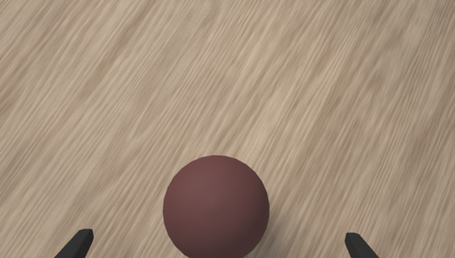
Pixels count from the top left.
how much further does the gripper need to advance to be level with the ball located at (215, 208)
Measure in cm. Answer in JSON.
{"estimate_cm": 3.7}
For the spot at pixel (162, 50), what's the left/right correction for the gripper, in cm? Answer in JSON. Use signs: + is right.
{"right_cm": -4.2}
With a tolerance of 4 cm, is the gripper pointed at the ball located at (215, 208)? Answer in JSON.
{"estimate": true}
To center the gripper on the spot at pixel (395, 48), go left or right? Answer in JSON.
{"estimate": "right"}
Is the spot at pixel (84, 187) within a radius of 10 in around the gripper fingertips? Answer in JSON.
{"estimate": true}
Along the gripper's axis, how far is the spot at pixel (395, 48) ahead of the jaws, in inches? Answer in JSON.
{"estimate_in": 6.0}
